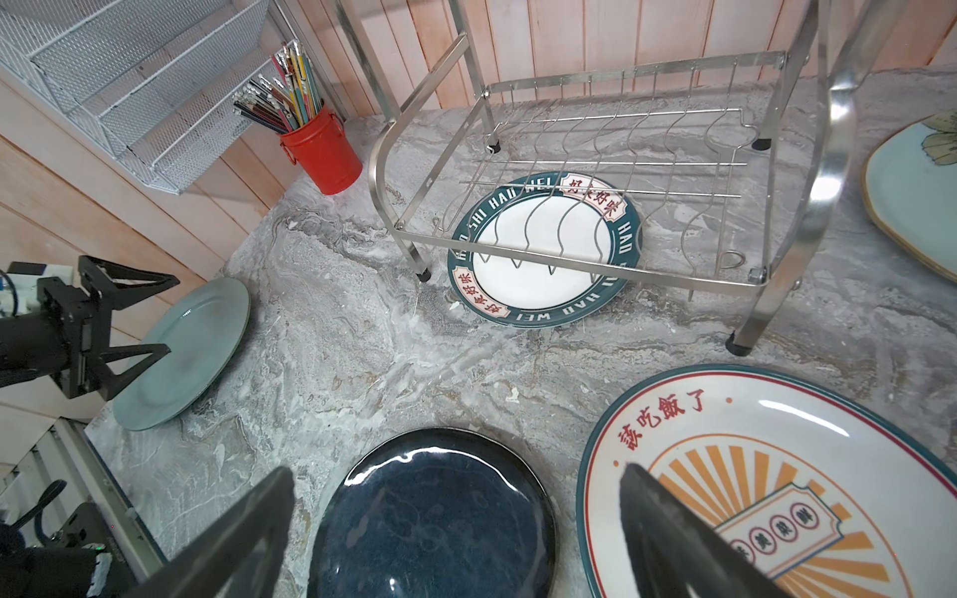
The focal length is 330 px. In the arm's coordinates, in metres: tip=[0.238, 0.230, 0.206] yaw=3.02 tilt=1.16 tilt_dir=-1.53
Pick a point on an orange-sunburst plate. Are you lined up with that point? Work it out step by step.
Orange-sunburst plate: pixel (776, 466)
Spot straight below the gripper: (543, 532)
Offset right in the image: about 0.151 m
Offset up in the image: about 0.029 m
Image right, in the arm's axes = (cos(yaw), sin(yaw)) = (cos(3.02), sin(3.02)) = (-0.993, 0.121)
Image up, in the arm's axes = (-sin(yaw), cos(yaw)) = (-0.121, -0.993)
Move = offset right * image right + offset up * image up = 0.151 * (-0.993, 0.121) + 0.029 * (-0.121, -0.993) = (-0.153, -0.011) m
Goal = tip + move = (0.238, 0.230) + (-0.153, -0.011) = (0.085, 0.219) m
Length of the move = sqrt((-0.153)^2 + (-0.011)^2) = 0.153 m
Lined up (within 0.02 m)? 0.153 >= 0.02, so no
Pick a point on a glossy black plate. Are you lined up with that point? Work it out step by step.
Glossy black plate: pixel (435, 517)
Spot straight below the gripper: (543, 532)
Offset right in the image: about -0.081 m
Offset up in the image: about 0.013 m
Image right, in the arm's axes = (cos(yaw), sin(yaw)) = (cos(3.02), sin(3.02)) = (-0.993, 0.121)
Image up, in the arm's axes = (-sin(yaw), cos(yaw)) = (-0.121, -0.993)
Move = offset right * image right + offset up * image up = -0.081 * (-0.993, 0.121) + 0.013 * (-0.121, -0.993) = (0.079, -0.023) m
Goal = tip + move = (0.238, 0.230) + (0.079, -0.023) = (0.317, 0.207) m
Length of the move = sqrt(0.079^2 + (-0.023)^2) = 0.082 m
Lined up (within 0.02 m)? 0.082 >= 0.02, so no
